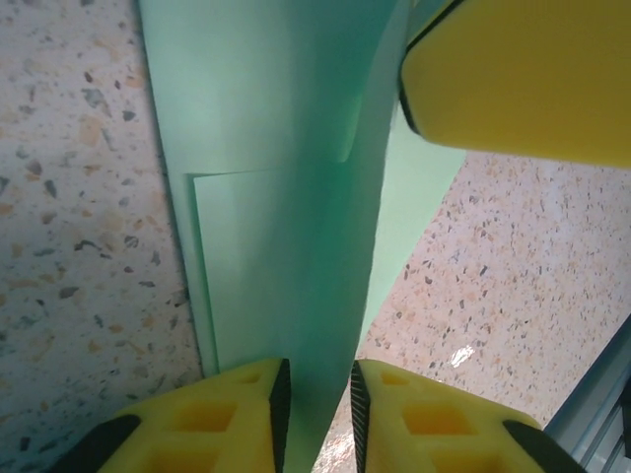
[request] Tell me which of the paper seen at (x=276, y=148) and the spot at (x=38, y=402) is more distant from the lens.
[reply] The paper seen at (x=276, y=148).
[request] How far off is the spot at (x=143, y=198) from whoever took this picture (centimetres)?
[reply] 7.6 centimetres.
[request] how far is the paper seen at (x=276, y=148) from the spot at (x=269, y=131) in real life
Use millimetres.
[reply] 4 millimetres.
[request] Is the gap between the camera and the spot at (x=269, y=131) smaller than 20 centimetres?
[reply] Yes.
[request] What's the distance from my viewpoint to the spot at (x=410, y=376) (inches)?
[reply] 3.1 inches.
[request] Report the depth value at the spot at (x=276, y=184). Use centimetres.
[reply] 9.0 centimetres.
